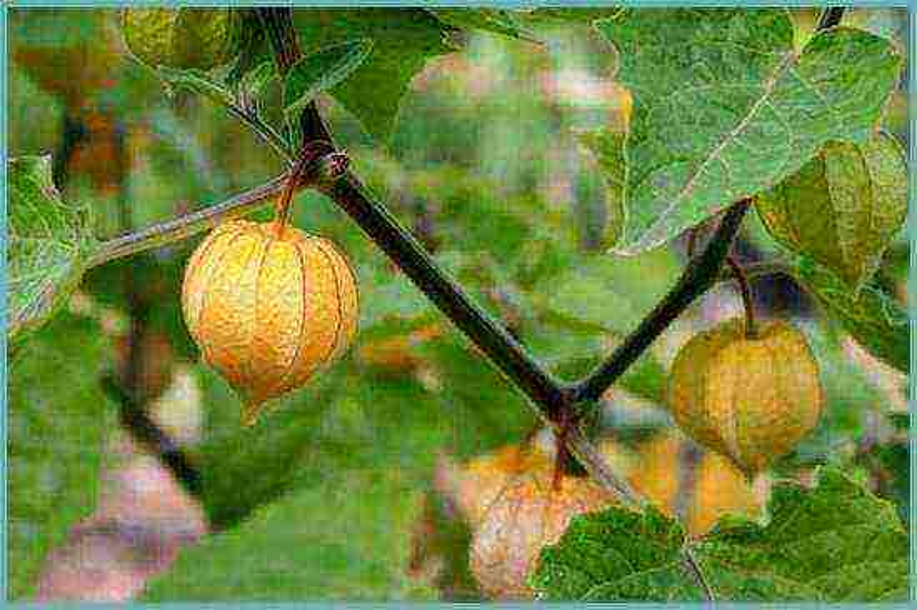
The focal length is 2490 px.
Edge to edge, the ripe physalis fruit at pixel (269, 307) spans 1.3in.
